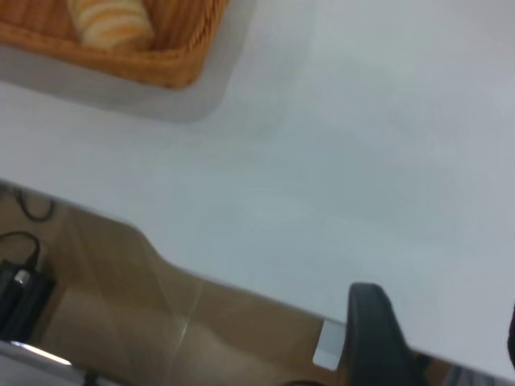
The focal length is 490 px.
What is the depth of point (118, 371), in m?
1.349
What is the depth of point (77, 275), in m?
1.435
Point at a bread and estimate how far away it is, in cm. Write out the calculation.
Pixel: (109, 23)
Opposite edges: (73, 26), (151, 26)
Apparent span = 151 − 73 = 78 px
Real span ≈ 6.8 cm
Distance from the camera = focal length × real span ÷ apparent span = 490 × 6.8 ÷ 78 = 42.7 cm
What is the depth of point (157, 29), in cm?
48.9
